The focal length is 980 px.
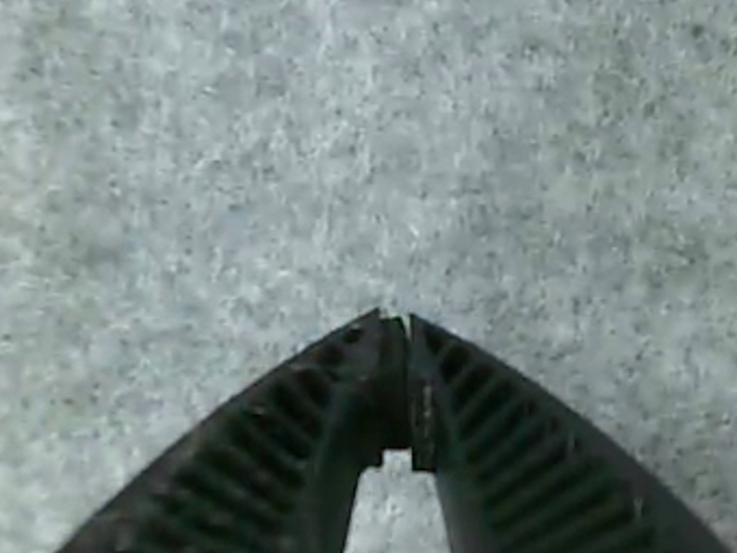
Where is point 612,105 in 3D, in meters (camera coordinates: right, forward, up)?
(0.036, 0.142, 0.025)

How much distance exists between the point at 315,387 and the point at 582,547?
1.55 inches

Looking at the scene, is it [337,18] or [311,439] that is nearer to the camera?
[311,439]

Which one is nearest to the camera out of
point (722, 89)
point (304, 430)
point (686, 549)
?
point (686, 549)

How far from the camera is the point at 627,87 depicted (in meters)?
0.141

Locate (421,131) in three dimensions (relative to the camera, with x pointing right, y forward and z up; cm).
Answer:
(0.8, 14.3, 2.1)

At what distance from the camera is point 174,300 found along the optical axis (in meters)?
0.148

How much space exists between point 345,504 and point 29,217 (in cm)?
6.6

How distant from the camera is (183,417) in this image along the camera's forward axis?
0.150 meters

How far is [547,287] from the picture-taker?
0.479 feet

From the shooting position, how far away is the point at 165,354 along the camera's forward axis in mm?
149

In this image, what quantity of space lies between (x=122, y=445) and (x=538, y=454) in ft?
0.236

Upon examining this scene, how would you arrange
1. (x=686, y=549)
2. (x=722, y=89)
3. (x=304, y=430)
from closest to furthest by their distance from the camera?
(x=686, y=549) < (x=304, y=430) < (x=722, y=89)

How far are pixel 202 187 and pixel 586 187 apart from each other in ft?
0.185

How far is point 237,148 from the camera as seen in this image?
14.5 centimetres

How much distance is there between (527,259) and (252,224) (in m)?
0.041

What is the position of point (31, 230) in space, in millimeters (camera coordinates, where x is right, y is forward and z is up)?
(-48, 147, 7)

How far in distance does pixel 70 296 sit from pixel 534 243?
0.068 meters

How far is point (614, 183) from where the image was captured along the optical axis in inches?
5.64

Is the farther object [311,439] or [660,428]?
[660,428]

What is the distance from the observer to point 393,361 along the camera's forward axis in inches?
4.95

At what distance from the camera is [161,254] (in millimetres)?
147

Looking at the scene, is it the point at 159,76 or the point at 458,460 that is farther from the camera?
the point at 159,76
